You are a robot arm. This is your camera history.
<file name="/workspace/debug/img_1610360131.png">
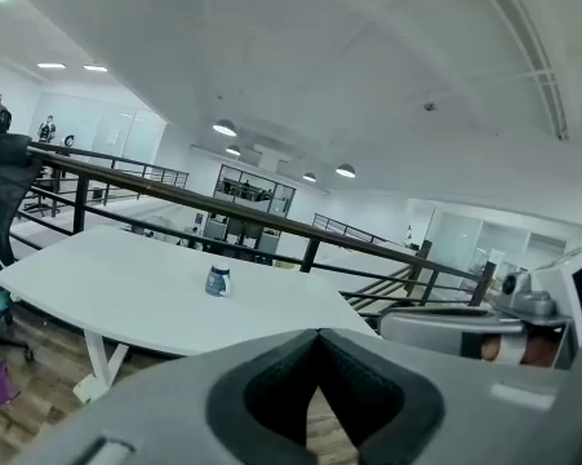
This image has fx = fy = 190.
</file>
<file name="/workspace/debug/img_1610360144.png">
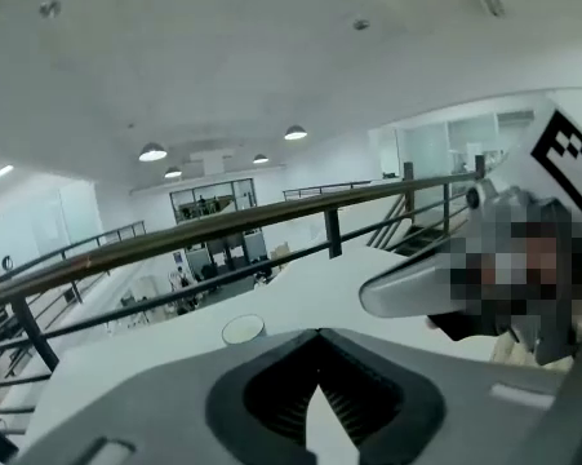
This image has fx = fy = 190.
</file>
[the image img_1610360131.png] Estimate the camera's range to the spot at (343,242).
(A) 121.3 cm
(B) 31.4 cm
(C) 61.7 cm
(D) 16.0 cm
(A)
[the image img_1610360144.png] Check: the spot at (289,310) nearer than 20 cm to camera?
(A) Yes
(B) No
(B)
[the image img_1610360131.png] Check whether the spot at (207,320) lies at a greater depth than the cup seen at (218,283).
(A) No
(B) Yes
(A)
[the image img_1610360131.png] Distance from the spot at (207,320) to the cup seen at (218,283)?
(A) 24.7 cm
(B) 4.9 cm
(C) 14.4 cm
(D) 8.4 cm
(C)
